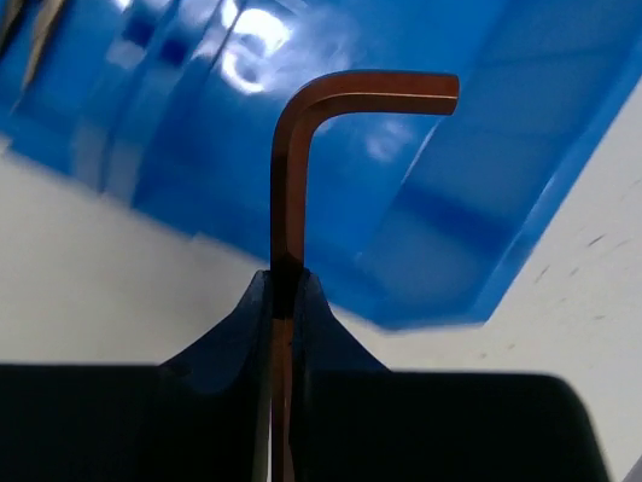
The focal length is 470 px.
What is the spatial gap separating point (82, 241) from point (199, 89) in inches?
4.06

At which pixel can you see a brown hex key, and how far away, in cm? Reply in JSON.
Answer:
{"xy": [290, 175], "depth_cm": 11.8}

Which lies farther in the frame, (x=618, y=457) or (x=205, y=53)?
(x=618, y=457)

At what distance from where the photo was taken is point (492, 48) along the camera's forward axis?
0.261 m

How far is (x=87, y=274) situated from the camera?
258 millimetres

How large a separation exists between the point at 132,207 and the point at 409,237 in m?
0.136

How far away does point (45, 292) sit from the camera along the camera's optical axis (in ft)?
0.837

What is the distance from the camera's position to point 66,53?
0.224 m

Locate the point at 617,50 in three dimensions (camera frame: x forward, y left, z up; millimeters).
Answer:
(185, -116, 75)

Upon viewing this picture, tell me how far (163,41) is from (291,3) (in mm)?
72

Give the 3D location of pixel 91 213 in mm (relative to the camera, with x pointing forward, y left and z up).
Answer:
(249, 123, 15)

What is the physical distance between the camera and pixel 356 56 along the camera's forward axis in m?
0.255

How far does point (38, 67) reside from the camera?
0.223 m

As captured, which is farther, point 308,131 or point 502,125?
point 502,125

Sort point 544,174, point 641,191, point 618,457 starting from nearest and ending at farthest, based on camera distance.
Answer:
point 544,174 → point 641,191 → point 618,457

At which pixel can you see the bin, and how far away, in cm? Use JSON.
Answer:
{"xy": [502, 139], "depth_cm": 21.8}

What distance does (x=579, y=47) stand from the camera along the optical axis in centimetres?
20.2

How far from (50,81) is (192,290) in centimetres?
13.1

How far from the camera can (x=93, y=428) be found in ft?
0.102
